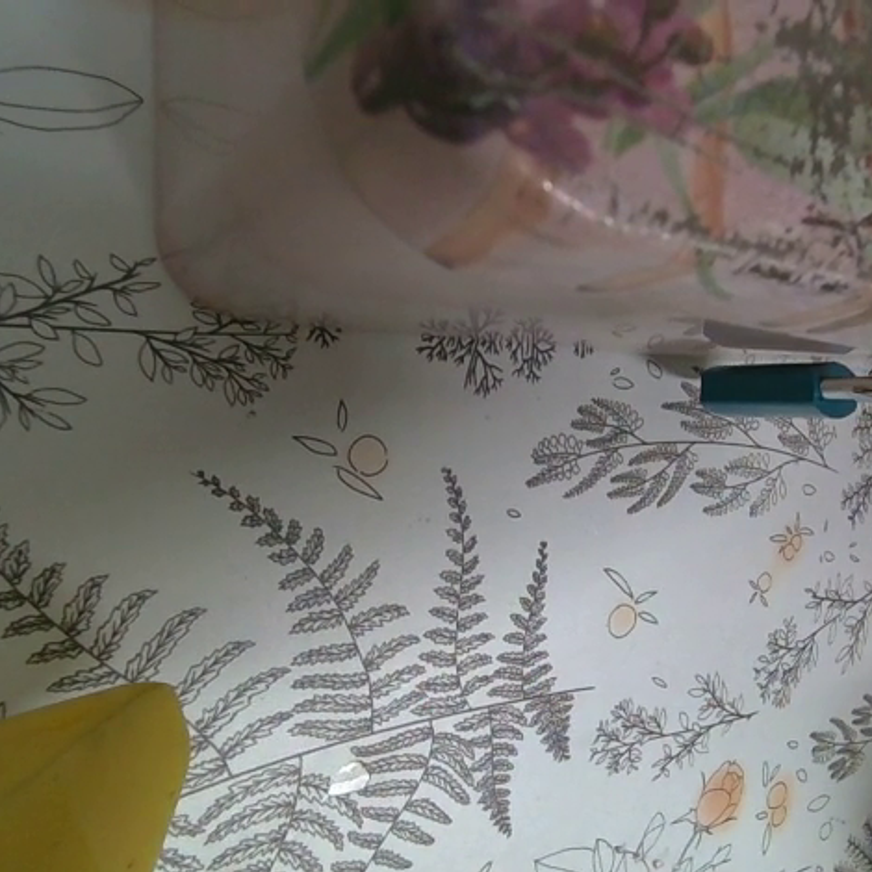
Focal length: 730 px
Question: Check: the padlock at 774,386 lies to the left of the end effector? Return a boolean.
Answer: False

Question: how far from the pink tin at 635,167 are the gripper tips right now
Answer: 72 millimetres.

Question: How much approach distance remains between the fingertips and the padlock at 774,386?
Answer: 66 millimetres.

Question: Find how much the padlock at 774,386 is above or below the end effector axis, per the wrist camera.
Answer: 20 millimetres up.

